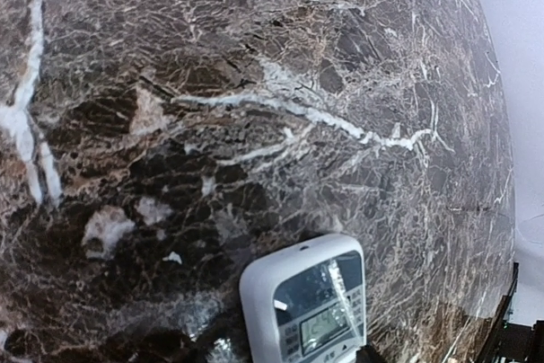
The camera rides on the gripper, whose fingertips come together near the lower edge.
hand move to the white remote control (m; count right and up and forward as positive): [0.01, 0.00, 0.01]
